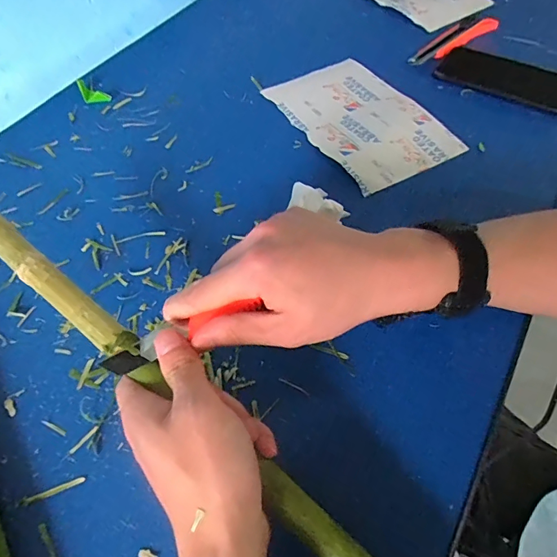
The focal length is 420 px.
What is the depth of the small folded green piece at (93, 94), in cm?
54.9
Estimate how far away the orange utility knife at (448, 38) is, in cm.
57.6
